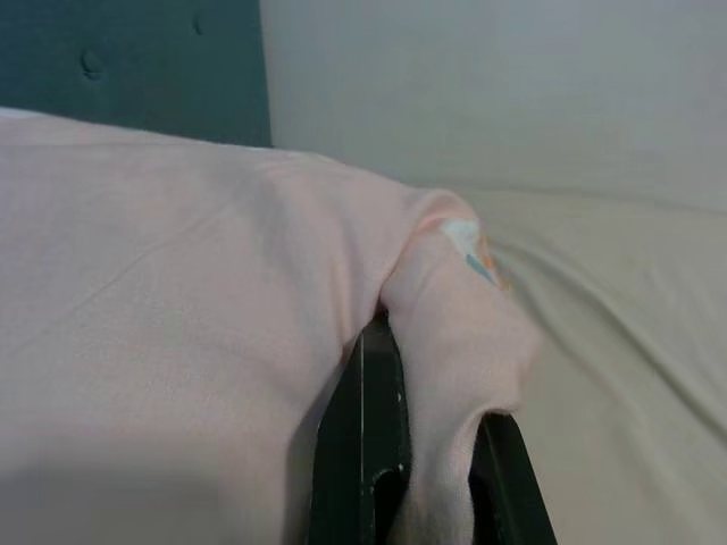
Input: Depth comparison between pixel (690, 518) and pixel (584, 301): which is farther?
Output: Pixel (584, 301)
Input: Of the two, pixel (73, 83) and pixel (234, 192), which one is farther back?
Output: Pixel (73, 83)
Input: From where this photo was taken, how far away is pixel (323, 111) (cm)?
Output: 87.4 centimeters
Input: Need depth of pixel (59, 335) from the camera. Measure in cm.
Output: 8.0 centimeters
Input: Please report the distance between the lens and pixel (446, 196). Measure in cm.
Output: 14.0 centimeters
